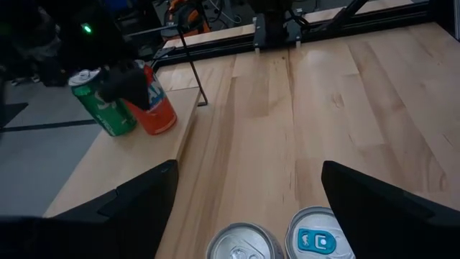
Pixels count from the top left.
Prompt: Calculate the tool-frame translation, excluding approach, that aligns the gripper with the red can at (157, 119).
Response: Left by 13.5 cm, down by 5.7 cm

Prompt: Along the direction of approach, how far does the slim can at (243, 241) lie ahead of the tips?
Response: Roughly 4.9 cm

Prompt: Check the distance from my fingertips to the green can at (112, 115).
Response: Roughly 37.1 cm

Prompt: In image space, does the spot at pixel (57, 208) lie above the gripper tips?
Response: No

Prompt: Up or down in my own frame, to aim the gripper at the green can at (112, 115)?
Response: Down

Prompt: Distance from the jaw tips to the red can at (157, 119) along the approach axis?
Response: Roughly 27.3 cm

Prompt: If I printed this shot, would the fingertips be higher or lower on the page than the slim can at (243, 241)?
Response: Higher

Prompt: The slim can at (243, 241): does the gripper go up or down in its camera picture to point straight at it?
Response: Down

